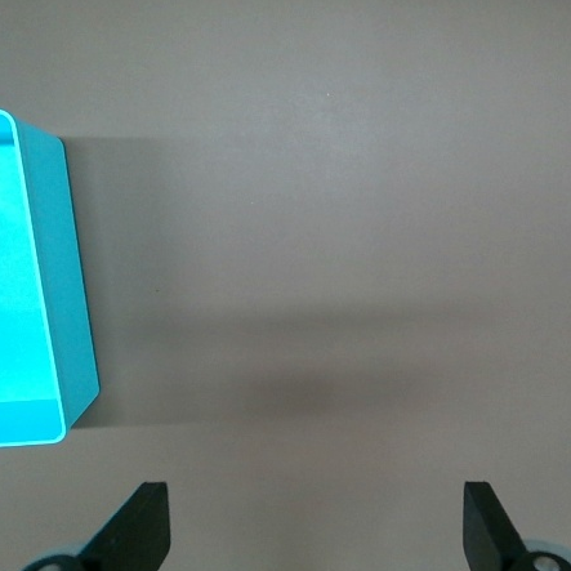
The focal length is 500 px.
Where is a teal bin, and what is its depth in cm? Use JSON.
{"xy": [14, 366], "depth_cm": 59.0}
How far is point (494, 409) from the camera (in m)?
0.635
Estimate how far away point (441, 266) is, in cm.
59.3
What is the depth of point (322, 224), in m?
0.576
